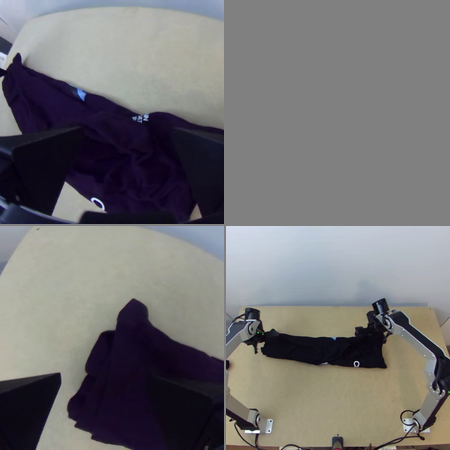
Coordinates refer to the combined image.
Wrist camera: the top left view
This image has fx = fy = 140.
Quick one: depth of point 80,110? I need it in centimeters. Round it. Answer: 26 cm.
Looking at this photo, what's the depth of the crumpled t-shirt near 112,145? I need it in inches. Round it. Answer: 8 in.
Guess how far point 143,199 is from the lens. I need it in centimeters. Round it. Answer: 18 cm.
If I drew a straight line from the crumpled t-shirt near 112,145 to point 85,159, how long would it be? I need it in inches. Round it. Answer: 2 in.
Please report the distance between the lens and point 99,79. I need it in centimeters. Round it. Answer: 27 cm.
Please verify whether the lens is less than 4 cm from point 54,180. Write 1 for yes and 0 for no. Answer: 0
